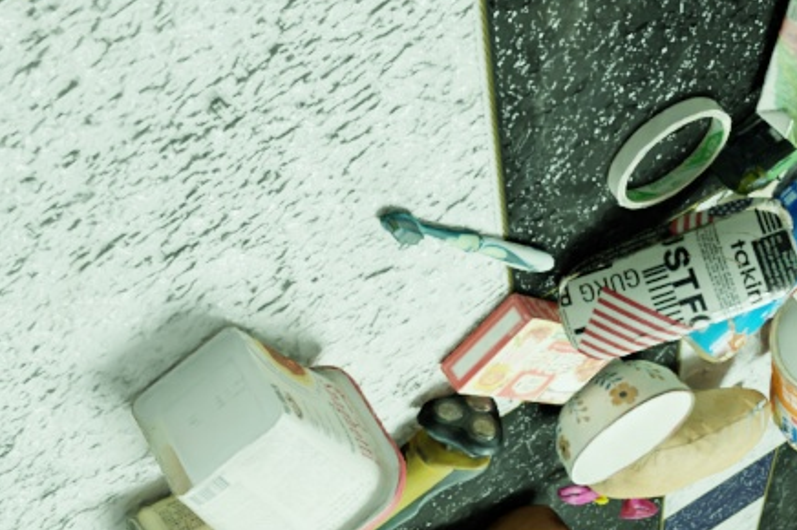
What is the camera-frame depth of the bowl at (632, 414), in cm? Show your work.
Edges: (562, 466), (673, 371)
True span parallel to the image plane ≈ 11.2 cm
Span in pixels = √((673 − 562)² + (466 − 371)²) = 146 px
Focal length ≈ 1680 px
Depth = focal length × true span / span in pixels = 1680 × 11.2 / 146 = 128.9 cm
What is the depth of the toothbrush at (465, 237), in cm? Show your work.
Edges: (378, 219), (552, 269)
True span parallel to the image plane ≈ 10.8 cm
Span in pixels = √((552 − 378)² + (269 − 219)²) = 181 px
Depth = focal length × true span / span in pixels = 1680 × 10.8 / 181 = 100.2 cm
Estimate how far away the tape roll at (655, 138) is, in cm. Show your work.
Edges: (612, 197), (722, 107)
True span parallel to the image plane ≈ 8.9 cm
Span in pixels = √((722 − 612)² + (197 − 107)²) = 142 px
Depth = focal length × true span / span in pixels = 1680 × 8.9 / 142 = 105.3 cm
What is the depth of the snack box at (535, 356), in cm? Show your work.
Edges: (458, 392), (555, 303)
True span parallel to the image plane ≈ 9.2 cm
Span in pixels = √((555 − 458)² + (392 − 303)²) = 132 px
Depth = focal length × true span / span in pixels = 1680 × 9.2 / 132 = 117.1 cm
